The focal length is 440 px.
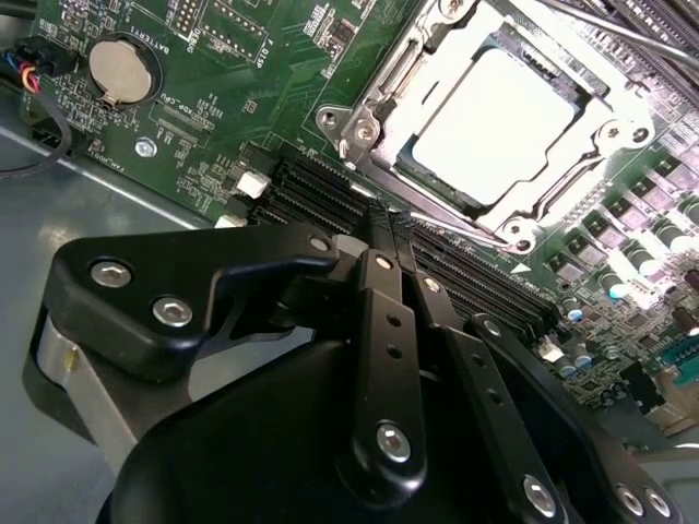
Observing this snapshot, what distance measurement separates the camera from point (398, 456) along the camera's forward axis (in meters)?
0.06

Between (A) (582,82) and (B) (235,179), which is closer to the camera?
(A) (582,82)

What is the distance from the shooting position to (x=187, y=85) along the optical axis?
0.15 m

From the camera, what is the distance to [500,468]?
66mm

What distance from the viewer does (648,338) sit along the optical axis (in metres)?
0.20

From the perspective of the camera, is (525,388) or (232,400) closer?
(232,400)

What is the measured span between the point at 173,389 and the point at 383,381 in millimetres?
35

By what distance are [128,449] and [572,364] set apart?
0.20 m

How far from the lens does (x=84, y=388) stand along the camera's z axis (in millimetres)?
70

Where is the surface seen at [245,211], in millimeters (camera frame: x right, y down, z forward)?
(-37, -17, 155)

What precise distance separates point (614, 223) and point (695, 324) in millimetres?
66

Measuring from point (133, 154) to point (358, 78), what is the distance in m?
0.09

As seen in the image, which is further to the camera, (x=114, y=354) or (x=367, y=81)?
(x=367, y=81)

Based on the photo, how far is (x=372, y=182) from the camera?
0.16 meters

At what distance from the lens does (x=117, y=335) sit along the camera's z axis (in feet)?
0.22

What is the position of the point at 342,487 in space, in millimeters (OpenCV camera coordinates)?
(-1, 32, 61)

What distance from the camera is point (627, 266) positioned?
7.15 inches
